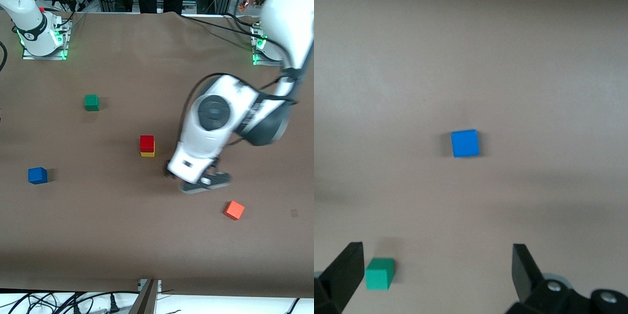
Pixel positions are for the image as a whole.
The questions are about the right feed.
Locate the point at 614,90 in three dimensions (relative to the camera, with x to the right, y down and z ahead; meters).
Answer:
(0.296, -0.139, 0.539)

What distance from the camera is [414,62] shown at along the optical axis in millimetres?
514

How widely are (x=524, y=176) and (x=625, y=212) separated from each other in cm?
24.7

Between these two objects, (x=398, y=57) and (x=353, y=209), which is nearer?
(x=398, y=57)

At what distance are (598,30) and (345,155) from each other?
0.59 m

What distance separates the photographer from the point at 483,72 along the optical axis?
1.717 feet

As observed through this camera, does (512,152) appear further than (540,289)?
Yes

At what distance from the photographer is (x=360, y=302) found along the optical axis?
1.966 ft

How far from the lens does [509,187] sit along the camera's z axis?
565 mm

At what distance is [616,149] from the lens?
0.56 meters

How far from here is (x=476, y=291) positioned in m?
0.60

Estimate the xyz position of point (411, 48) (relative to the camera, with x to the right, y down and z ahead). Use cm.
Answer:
(-12.1, -22.1, 51.0)

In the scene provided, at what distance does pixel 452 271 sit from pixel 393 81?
45.1cm

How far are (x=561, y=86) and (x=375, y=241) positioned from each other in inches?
21.00

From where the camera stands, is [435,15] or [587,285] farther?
[587,285]

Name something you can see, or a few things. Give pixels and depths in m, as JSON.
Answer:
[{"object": "blue block", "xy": [464, 143], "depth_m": 0.495}]

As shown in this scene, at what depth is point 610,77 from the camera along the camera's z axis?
0.53 metres

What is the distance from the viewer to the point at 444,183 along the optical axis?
0.56 metres
